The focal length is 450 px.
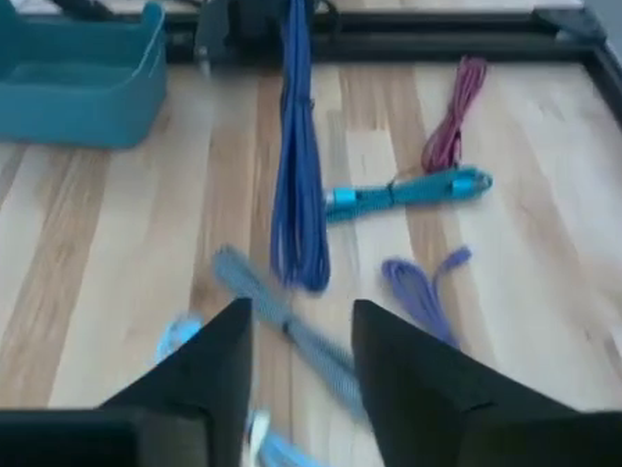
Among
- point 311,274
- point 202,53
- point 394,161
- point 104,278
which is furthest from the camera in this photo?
point 202,53

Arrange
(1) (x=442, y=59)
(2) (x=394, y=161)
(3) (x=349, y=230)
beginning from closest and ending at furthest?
(3) (x=349, y=230), (2) (x=394, y=161), (1) (x=442, y=59)

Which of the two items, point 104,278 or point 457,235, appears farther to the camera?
point 457,235

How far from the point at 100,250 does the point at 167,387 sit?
0.33m

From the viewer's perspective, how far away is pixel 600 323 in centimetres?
35.4

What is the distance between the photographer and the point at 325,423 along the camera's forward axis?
0.973 ft

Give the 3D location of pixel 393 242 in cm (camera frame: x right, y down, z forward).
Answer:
(6.6, 0.8, 38.2)

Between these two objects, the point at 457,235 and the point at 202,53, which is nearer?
the point at 457,235

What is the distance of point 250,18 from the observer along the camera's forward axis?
48.3cm

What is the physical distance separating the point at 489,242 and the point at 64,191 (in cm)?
36.7

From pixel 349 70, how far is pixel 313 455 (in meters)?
0.39

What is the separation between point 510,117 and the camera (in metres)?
0.48

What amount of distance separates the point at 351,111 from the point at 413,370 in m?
0.42

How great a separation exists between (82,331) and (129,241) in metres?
0.08

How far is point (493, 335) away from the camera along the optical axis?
34.2cm

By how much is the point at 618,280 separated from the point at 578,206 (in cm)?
7.2

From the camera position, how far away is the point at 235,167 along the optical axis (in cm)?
41.7

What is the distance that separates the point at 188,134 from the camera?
0.44m

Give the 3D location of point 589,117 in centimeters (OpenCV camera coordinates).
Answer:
(27.5, -11.5, 48.6)

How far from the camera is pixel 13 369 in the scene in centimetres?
29.6

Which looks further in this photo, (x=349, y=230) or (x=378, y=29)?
(x=378, y=29)

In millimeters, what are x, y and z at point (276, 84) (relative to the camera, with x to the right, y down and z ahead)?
(-37, -159, 489)

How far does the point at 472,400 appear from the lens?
6.5 centimetres
